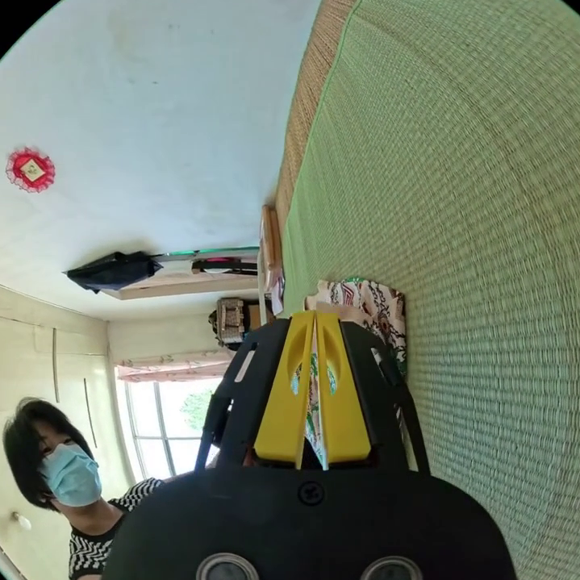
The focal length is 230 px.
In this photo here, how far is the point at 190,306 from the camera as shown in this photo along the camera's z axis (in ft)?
10.719

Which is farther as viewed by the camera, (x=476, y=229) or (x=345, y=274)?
(x=345, y=274)

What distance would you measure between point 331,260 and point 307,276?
0.763ft

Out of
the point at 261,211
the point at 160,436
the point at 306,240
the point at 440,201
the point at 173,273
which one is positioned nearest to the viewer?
the point at 440,201

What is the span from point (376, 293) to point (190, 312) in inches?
149.39

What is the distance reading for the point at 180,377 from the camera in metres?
3.356

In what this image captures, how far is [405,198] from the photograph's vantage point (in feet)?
0.773

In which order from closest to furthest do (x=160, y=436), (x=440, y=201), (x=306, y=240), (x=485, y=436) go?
(x=485, y=436)
(x=440, y=201)
(x=306, y=240)
(x=160, y=436)

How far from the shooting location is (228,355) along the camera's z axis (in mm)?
3489

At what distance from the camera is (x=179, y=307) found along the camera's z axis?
129.82 inches

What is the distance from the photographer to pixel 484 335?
0.136 meters

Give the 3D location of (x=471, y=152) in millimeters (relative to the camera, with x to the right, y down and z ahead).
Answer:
(146, -121, 131)

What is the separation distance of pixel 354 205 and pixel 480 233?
26.0 centimetres

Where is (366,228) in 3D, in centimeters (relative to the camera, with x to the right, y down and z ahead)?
(11.9, -9.9, 33.8)

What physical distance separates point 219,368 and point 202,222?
8.800 ft

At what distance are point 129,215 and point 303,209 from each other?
4.112 ft

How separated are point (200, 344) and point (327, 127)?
148.19 inches

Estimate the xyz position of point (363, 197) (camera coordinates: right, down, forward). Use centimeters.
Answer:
(11.6, -15.2, 33.9)

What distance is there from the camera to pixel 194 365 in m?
3.456

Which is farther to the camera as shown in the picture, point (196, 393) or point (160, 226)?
point (196, 393)

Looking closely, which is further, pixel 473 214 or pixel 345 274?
pixel 345 274

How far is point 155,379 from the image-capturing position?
3305mm

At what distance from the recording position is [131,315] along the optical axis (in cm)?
331.0
